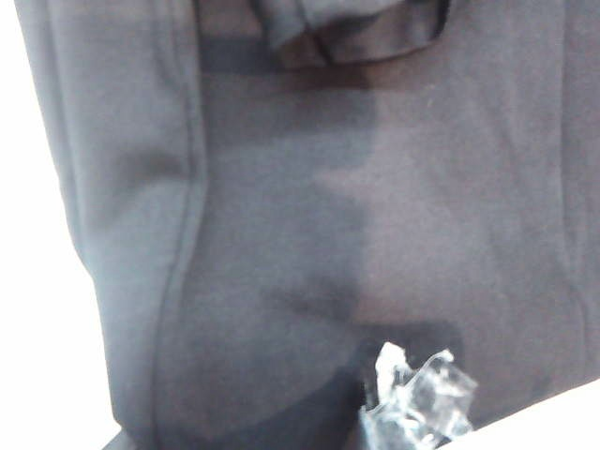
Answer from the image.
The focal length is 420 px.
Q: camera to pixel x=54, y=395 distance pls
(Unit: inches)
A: 3.8
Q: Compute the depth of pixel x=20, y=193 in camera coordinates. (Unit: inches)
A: 3.5
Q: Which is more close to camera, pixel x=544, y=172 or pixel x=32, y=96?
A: pixel x=32, y=96
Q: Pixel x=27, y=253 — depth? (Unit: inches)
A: 3.6
